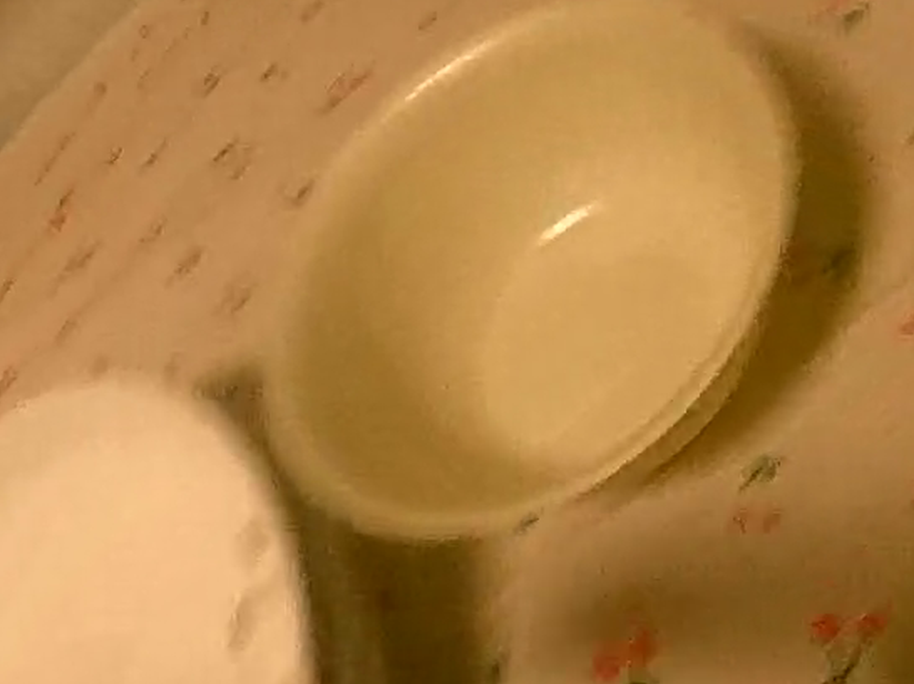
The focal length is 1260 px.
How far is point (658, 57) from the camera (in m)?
0.23
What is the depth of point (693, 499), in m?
0.23
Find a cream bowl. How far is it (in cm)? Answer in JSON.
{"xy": [541, 258], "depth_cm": 26.9}
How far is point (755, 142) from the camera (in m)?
0.21
